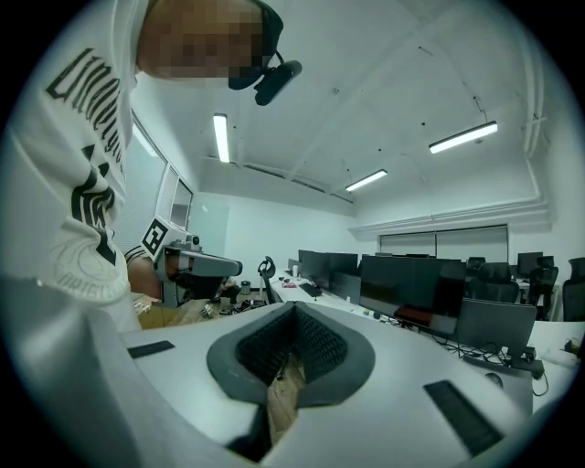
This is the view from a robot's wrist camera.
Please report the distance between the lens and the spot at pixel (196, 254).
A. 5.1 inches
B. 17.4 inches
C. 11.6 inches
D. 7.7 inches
D
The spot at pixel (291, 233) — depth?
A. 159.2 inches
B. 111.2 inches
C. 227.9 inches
A
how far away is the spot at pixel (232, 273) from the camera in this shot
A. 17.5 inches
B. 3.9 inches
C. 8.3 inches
C
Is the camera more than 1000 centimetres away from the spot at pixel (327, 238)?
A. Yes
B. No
B
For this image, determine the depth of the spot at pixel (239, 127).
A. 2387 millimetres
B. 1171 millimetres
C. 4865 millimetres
A
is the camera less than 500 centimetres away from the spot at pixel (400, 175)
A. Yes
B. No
A
